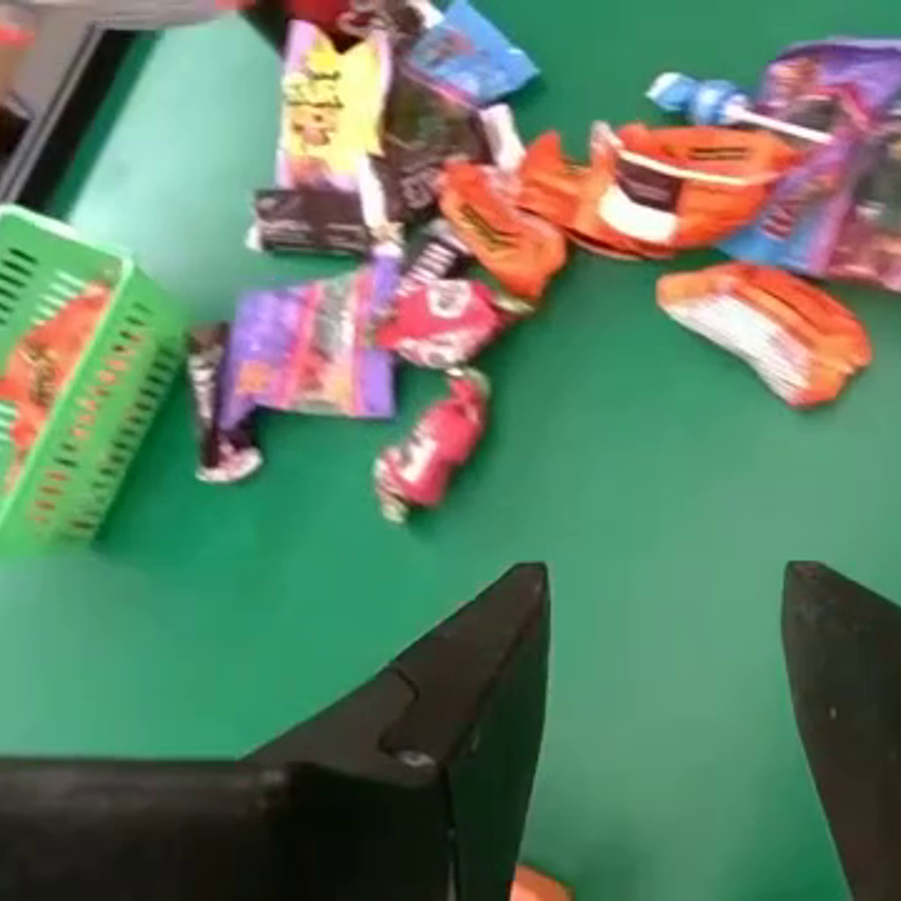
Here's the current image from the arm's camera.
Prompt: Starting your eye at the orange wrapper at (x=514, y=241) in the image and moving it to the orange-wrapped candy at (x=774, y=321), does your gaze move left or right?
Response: Right

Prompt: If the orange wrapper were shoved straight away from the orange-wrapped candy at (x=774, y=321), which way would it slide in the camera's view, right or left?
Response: Left

